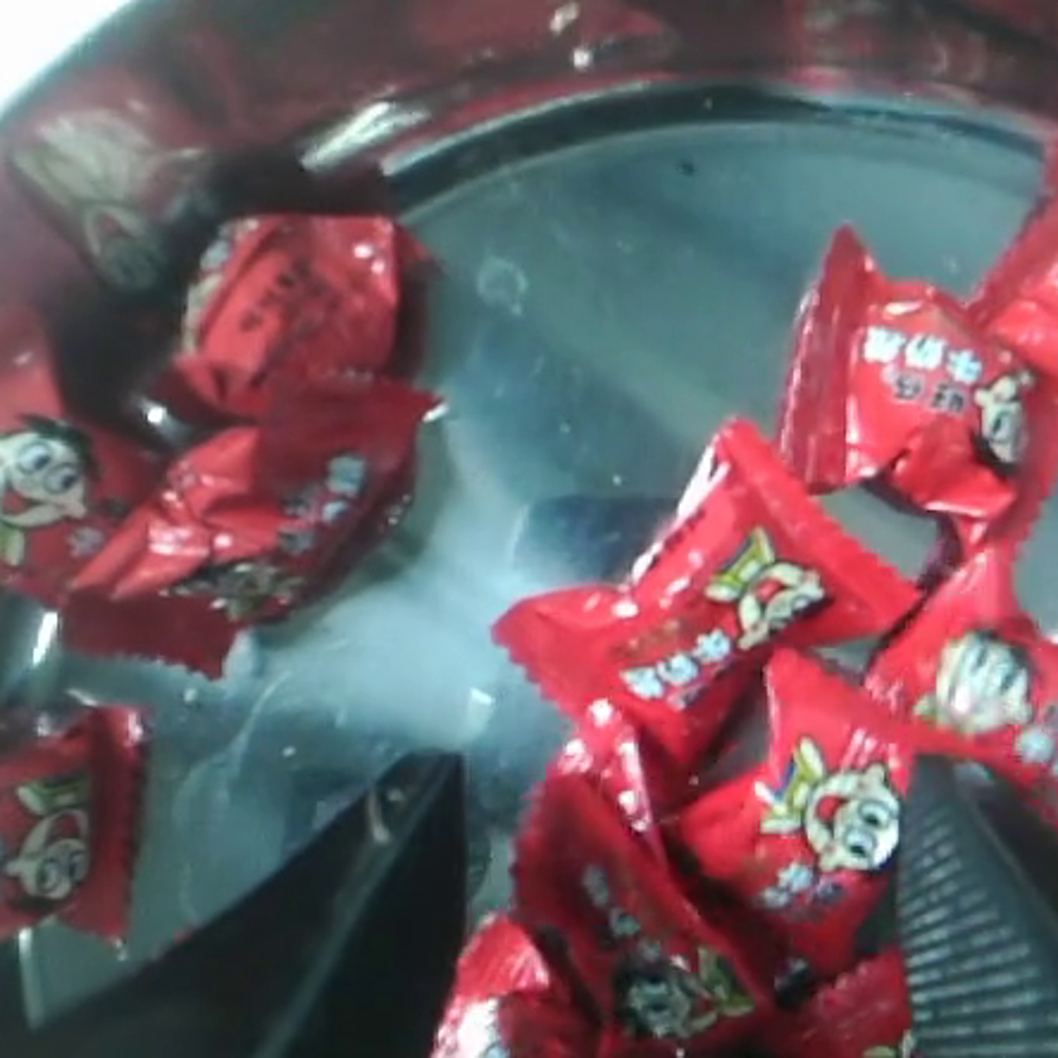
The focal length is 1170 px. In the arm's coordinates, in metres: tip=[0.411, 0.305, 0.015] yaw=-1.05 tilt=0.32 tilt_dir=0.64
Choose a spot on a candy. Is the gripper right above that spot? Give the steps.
Candy: pixel (754, 573)
Spot straight below the gripper: (691, 817)
Offset right in the picture ≈ 0.006 m
Offset up in the picture ≈ 0.027 m
Picture right, in the arm's axes = (cos(yaw), sin(yaw)) = (cos(-1.05), sin(-1.05)) = (0.498, -0.867)
Picture up, in the arm's axes = (-sin(yaw), cos(yaw)) = (0.867, 0.498)
Move = offset right × picture right + offset up × picture up = 0.006 × (0.498, -0.867) + 0.027 × (0.867, 0.498) = (0.026, 0.008) m
Goal = tip + move = (0.411, 0.305) + (0.026, 0.008) = (0.437, 0.313) m
Distance to move = √(0.026² + 0.008²) = 0.027 m
Lined up (within 0.02 m)? 0.027 ≥ 0.02, so no
